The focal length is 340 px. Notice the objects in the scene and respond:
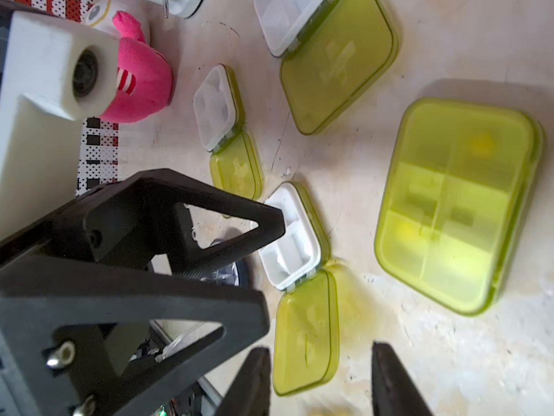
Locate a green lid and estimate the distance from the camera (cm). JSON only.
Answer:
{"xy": [307, 335], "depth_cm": 24.1}

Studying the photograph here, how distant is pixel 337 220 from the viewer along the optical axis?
0.824ft

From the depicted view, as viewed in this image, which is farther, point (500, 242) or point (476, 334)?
point (476, 334)

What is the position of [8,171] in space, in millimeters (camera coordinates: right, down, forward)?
(-96, -13, 133)

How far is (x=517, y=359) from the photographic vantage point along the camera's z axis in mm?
162

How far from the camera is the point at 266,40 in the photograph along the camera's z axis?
0.277 m

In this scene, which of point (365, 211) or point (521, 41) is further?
point (365, 211)

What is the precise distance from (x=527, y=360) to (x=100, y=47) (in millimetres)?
233

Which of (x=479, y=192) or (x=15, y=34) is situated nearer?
(x=15, y=34)

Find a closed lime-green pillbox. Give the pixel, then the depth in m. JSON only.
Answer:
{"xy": [456, 205], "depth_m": 0.159}

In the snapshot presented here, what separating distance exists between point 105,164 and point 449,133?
68.8cm

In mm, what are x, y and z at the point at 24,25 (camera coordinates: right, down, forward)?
(-84, -58, 120)

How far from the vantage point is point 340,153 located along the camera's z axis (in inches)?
9.60

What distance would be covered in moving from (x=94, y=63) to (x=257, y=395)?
128mm

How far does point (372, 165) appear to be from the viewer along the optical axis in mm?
223

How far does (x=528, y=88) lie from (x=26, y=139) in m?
0.218

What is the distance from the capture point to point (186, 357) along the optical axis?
12.8 cm

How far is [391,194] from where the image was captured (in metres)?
0.191

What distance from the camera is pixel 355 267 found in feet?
0.789
